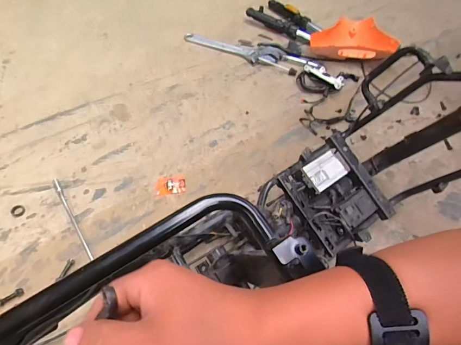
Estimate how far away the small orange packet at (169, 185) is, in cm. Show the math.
Edges: (155, 187), (185, 183)
Physical size ≈ 8.1 cm
Size in the image = sqrt((185 - 155)^2 + (187 - 183)^2) = 30 px
Focal length ≈ 310 px
Distance = focal length * physical size / size in the image = 310 * 8.1 / 30 = 83.7 cm
